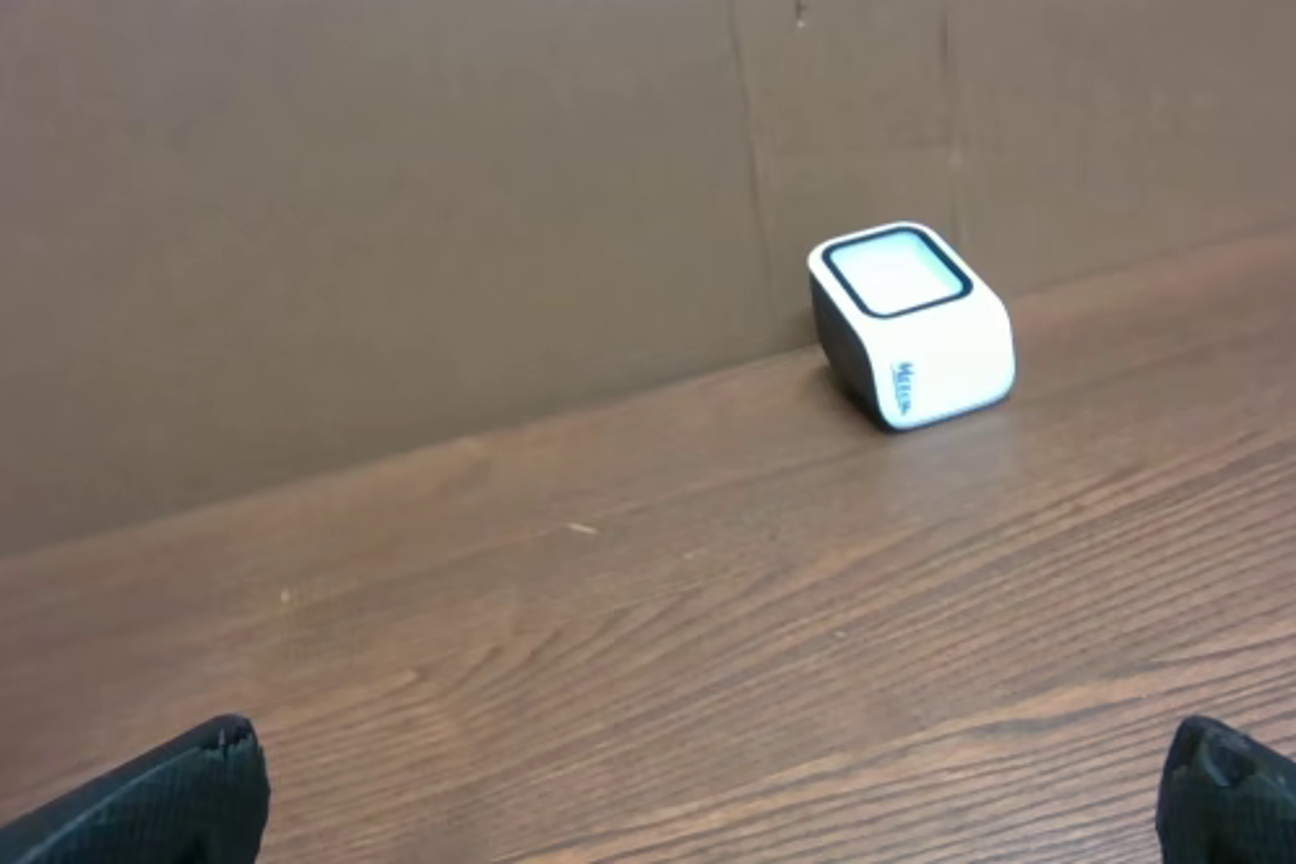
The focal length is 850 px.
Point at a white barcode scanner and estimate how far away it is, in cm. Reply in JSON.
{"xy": [909, 316], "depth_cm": 49.1}
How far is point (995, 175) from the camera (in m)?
0.621
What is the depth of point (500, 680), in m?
0.382
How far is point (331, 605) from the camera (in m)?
0.460
